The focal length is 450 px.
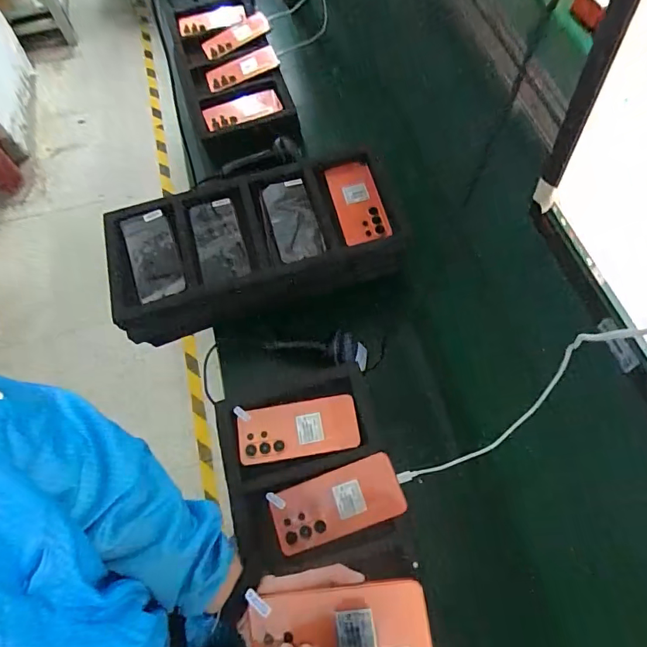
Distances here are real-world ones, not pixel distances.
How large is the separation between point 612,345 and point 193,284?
56.3 cm

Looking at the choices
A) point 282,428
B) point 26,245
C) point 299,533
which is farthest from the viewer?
point 26,245

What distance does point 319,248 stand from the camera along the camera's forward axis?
72.8 centimetres

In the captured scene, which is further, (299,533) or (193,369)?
(193,369)

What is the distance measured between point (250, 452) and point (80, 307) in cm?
131.6

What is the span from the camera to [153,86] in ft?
7.066

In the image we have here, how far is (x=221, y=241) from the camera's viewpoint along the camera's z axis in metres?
0.745

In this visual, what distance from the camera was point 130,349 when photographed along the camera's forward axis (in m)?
1.653

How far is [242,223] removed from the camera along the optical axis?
0.762 m

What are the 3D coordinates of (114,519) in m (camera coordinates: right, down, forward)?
(-0.185, 0.174, 0.397)

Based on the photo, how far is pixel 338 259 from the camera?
0.698 meters

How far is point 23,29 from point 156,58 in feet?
1.886

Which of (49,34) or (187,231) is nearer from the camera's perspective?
(187,231)

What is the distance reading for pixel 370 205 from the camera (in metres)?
0.760

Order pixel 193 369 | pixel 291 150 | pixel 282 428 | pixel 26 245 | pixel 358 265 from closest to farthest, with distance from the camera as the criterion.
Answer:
pixel 282 428 < pixel 358 265 < pixel 291 150 < pixel 193 369 < pixel 26 245

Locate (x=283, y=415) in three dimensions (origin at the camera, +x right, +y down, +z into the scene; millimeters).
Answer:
(-58, 132, 645)

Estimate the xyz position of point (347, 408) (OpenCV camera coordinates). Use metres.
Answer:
(0.035, 0.122, 0.643)

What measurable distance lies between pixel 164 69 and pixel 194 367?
1532mm

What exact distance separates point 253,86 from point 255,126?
111 millimetres

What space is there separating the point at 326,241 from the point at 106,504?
19.18 inches

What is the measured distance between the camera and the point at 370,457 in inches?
23.53

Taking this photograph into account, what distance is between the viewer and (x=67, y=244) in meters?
1.727

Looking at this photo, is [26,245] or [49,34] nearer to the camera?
[26,245]
